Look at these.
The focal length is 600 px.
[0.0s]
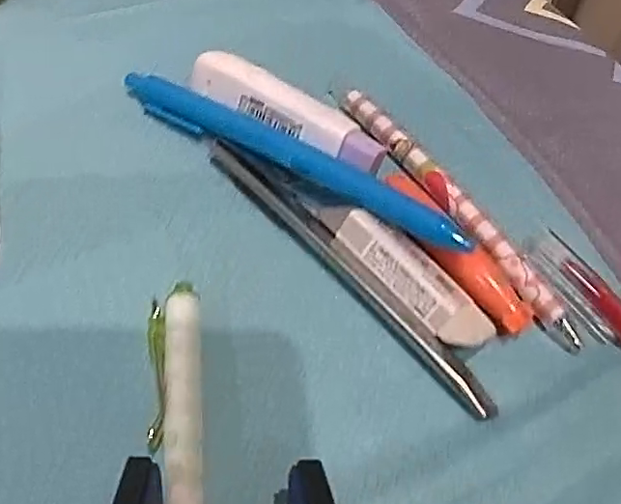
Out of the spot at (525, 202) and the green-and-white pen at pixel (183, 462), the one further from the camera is the spot at (525, 202).
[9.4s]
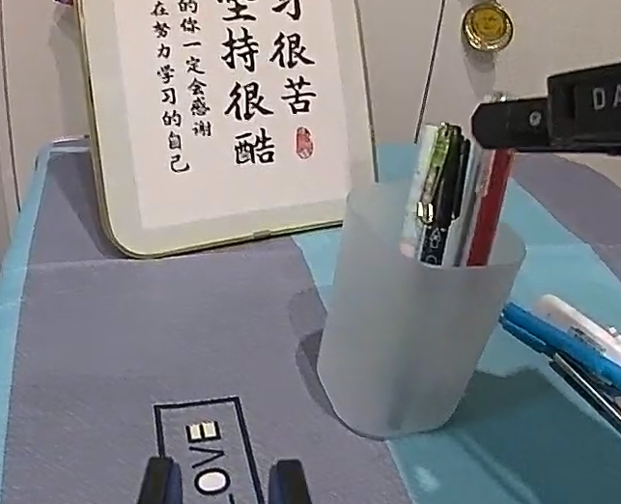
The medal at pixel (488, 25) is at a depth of sixty-eight centimetres.
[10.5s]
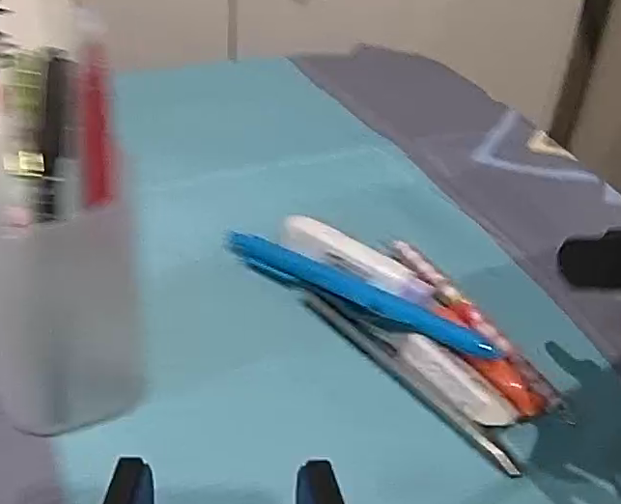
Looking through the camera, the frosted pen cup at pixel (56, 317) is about seventeen centimetres away.
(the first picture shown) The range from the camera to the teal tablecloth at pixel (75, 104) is twenty-one centimetres.
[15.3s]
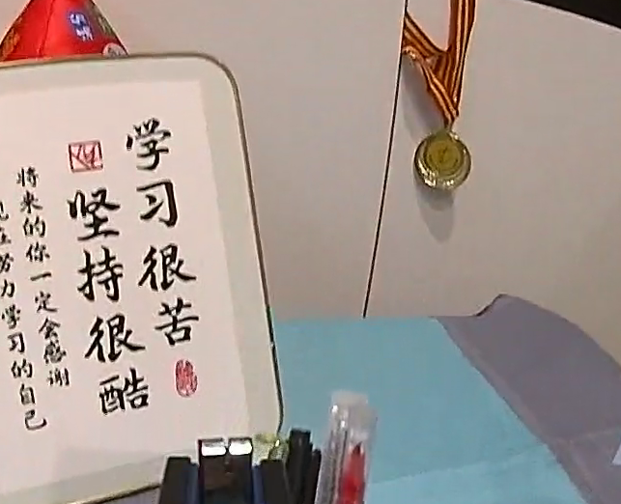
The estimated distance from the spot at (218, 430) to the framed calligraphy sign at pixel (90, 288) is eleven centimetres.
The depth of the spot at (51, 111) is twenty-nine centimetres.
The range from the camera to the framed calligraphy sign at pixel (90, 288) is twenty-nine centimetres.
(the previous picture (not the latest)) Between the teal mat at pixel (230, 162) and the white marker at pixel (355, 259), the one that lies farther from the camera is the teal mat.
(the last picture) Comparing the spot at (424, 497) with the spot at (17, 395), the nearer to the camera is the spot at (17, 395).
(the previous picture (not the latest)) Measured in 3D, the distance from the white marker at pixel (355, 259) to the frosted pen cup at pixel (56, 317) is fourteen centimetres.
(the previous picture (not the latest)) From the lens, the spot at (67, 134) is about nineteen centimetres away.
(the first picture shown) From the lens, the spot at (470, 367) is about seventeen centimetres away.
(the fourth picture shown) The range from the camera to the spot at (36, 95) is twenty-eight centimetres.
